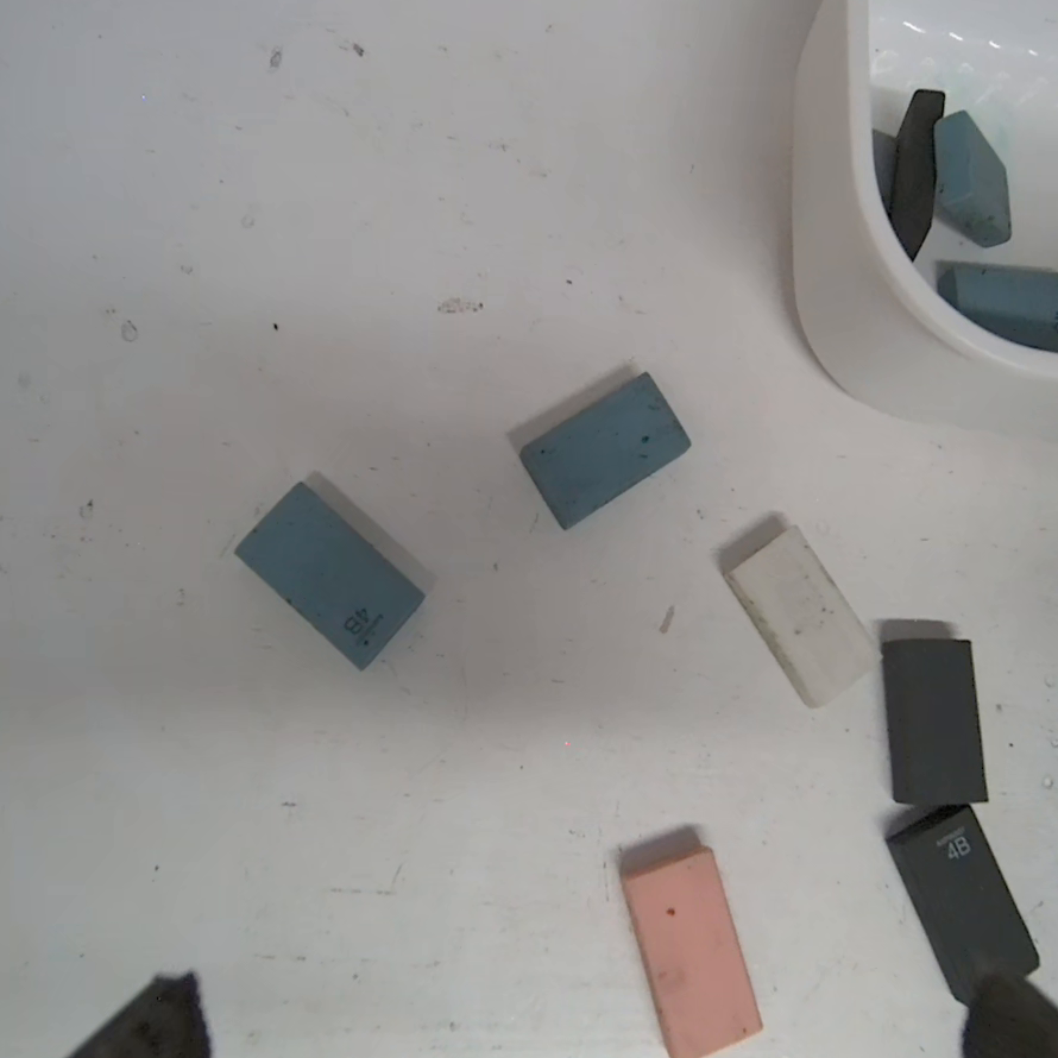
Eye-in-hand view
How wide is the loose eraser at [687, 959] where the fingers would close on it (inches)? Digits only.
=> 1.0
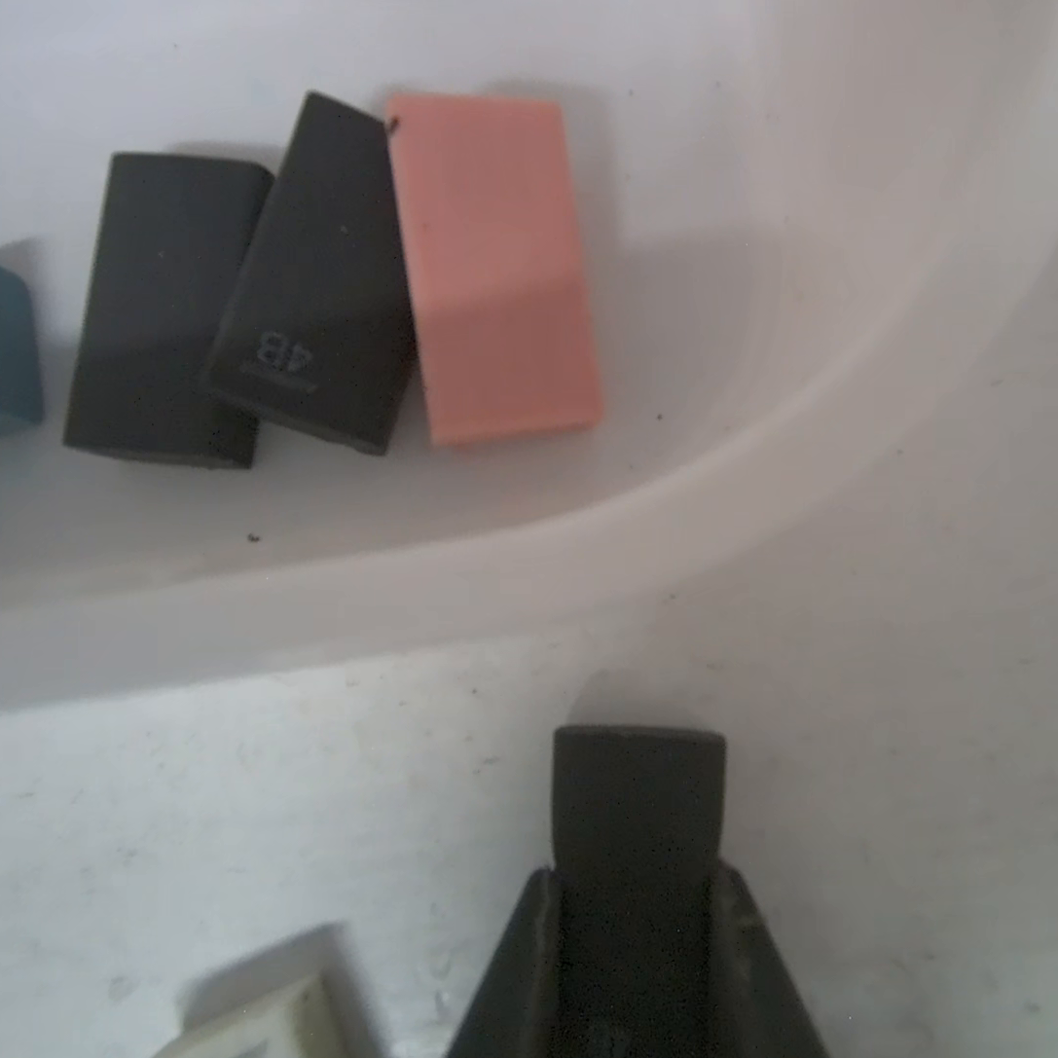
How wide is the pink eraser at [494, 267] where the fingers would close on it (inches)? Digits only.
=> 1.0
